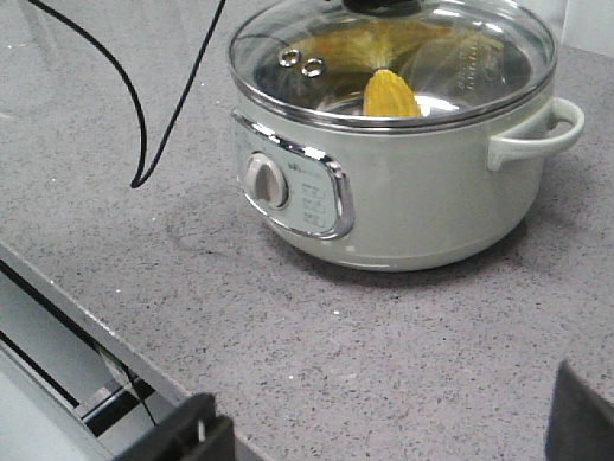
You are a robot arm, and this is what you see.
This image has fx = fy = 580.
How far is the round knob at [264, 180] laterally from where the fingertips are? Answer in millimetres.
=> left by 80 millimetres
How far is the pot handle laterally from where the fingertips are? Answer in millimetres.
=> right by 76 millimetres
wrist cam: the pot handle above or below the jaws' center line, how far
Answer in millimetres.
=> up by 14 millimetres
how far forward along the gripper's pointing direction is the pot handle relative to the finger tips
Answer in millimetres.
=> 272 millimetres
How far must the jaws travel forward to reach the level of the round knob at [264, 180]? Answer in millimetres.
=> 294 millimetres
